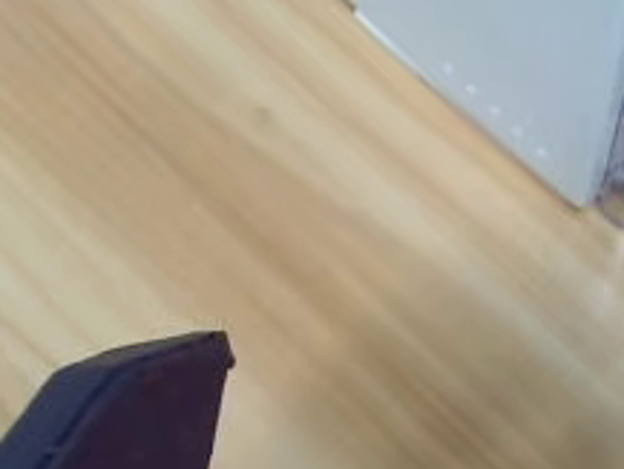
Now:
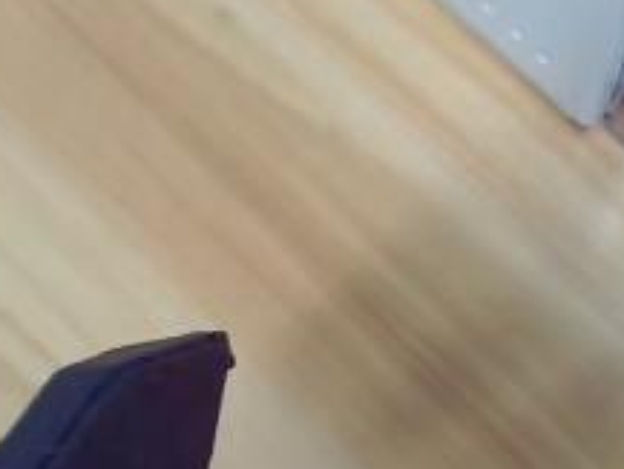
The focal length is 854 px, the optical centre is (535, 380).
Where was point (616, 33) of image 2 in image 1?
[603, 129]
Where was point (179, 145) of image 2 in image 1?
[223, 226]
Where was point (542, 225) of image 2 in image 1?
[542, 294]
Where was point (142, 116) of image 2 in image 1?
[191, 202]
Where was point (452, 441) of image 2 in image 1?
out of view
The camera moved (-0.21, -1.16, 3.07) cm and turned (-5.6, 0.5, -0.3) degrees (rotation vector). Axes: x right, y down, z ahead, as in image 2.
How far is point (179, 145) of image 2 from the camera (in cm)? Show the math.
In image 1: (223, 226)
Lens distortion: small
With the camera's turn undone = (223, 226) rotated by (5.6, -0.5, 0.3) degrees = (208, 136)
Parallax in x = 208 - 179 = 29 px
Pixels from centre = 208 - 535 = -327 px
Depth = (focal length * move right - pixels from centre * move ahead) / parallax = (854 * (-0.21) - (-327) * 3.07) / 29 = (-179.34 - (-1003.89)) / 29 = 824.55 / 29 = 28.4 cm
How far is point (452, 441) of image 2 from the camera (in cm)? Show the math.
In image 1: out of view, so can't triangulate
Depth by eye ~ 26.6 cm
